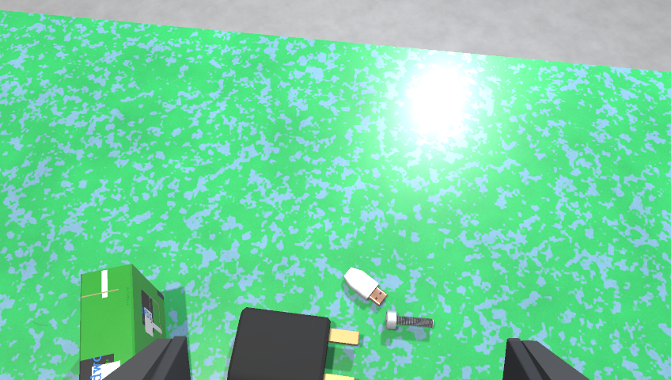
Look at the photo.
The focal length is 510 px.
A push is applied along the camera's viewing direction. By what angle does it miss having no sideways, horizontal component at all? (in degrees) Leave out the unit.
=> 29
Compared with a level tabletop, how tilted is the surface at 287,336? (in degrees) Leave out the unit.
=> 0
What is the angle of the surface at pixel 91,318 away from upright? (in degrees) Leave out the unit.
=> 90
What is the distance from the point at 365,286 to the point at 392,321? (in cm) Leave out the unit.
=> 2.4
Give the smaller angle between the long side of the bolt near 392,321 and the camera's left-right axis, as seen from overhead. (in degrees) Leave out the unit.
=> 5
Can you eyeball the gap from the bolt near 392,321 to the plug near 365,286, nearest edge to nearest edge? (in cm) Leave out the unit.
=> 0.5
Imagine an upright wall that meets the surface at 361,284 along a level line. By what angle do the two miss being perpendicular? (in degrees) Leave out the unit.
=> 0
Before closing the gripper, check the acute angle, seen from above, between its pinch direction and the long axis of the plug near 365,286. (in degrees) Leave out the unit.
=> 39
